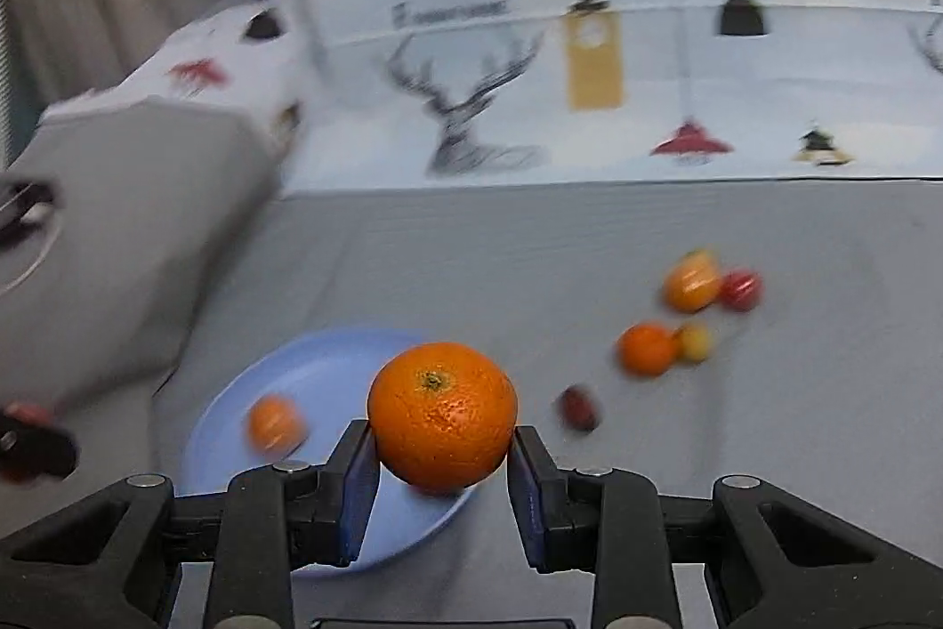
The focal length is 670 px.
| dist the mandarin @ x=442, y=414 to the plate @ x=237, y=400 | 14 in |
| depth of the plate | 18 in |
